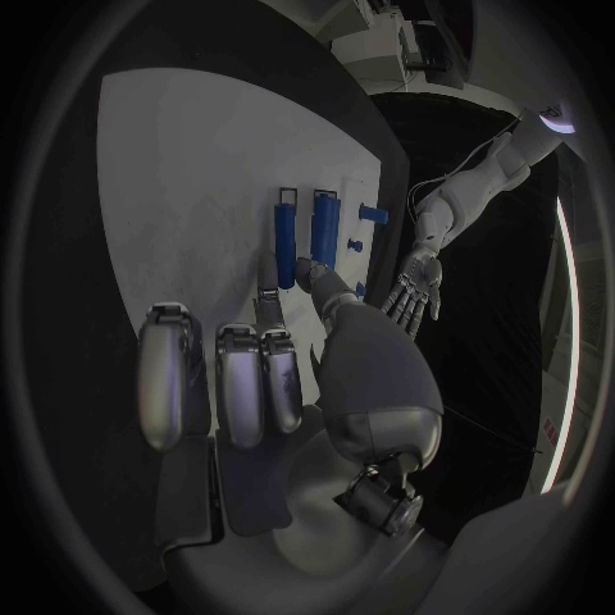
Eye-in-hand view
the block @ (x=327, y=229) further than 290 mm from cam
no
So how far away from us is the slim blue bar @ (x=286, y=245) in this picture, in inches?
5.1
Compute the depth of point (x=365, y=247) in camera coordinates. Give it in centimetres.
31.5
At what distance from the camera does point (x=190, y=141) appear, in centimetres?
7.4
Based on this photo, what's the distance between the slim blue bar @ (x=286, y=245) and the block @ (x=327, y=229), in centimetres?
5.0
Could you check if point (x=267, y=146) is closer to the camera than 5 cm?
no
